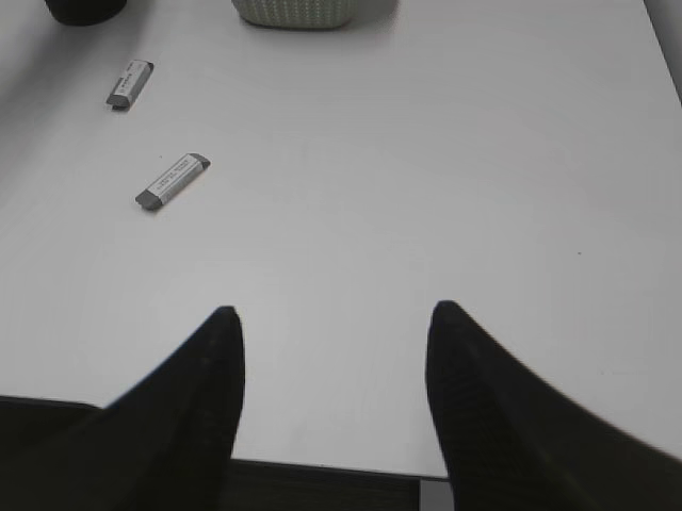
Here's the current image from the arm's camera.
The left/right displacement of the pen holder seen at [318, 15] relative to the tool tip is 10mm left.
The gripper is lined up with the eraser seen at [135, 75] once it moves 172mm left and 10mm up.
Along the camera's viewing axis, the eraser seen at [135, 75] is 467mm out.
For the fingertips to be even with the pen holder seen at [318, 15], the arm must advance 436mm.
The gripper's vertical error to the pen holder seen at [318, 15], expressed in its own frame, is 58mm up.
